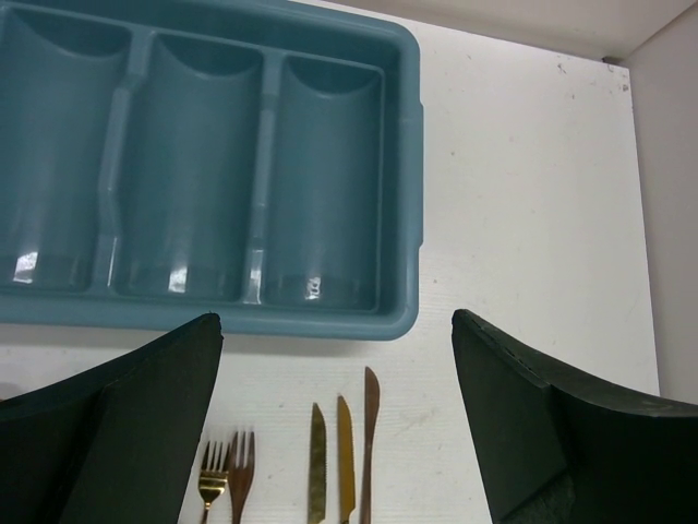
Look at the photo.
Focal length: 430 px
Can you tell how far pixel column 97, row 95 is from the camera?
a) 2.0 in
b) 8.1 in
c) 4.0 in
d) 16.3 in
d

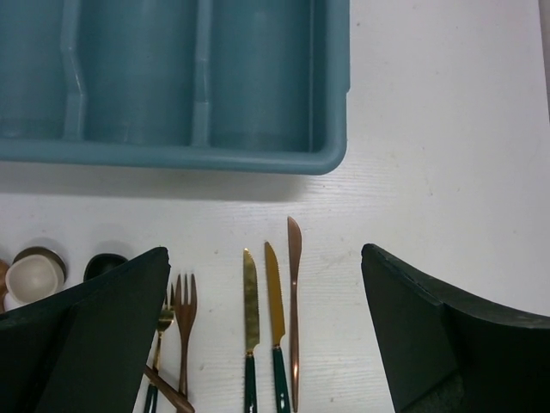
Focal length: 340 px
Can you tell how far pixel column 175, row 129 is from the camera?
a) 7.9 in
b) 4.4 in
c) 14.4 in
c

